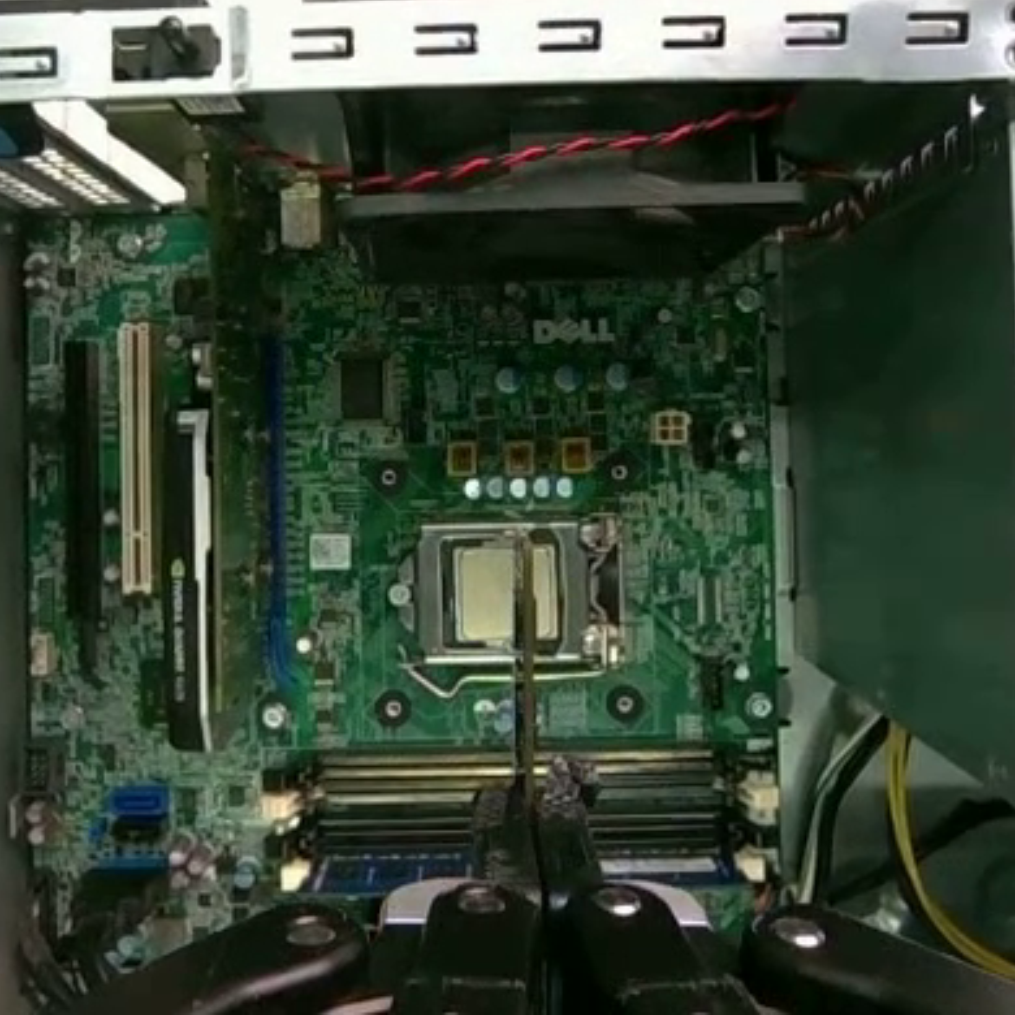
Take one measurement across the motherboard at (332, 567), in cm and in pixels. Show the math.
Real span ≈ 24.4 cm
Opposite edges: (29, 567), (771, 567)
Apparent span = 771 - 29 = 742 px
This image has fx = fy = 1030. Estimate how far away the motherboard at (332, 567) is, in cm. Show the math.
Depth = focal length * real span / apparent span = 1030 * 24.4 / 742 = 33.9 cm
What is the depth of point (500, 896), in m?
0.112
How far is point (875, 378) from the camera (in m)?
0.269
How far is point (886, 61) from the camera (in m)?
0.184
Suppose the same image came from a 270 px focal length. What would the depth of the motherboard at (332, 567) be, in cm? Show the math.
Depth = focal length * real span / apparent span = 270 * 24.4 / 742 = 8.9 cm
